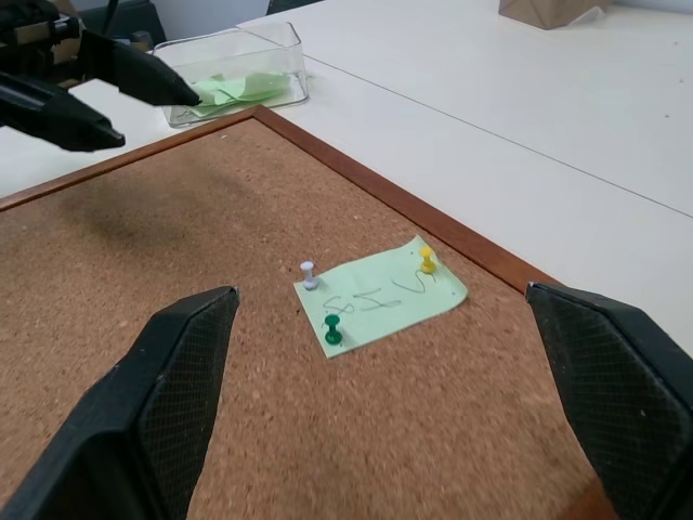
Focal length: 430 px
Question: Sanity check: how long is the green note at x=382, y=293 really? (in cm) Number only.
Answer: 7.5

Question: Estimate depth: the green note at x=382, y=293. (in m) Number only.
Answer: 0.211

